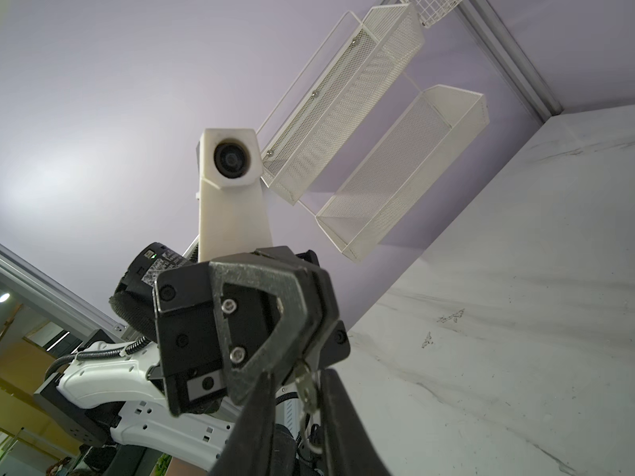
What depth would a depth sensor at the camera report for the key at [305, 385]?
About 9.8cm.
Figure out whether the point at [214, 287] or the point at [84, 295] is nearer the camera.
The point at [214, 287] is closest.
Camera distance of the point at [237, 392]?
Its depth is about 11.7cm.
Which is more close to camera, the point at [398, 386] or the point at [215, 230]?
The point at [215, 230], it seems.
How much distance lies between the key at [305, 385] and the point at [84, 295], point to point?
About 74.7cm, straight-line.
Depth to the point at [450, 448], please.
The camera is 35.0cm from the point at [450, 448].
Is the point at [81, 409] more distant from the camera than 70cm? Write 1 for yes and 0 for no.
0
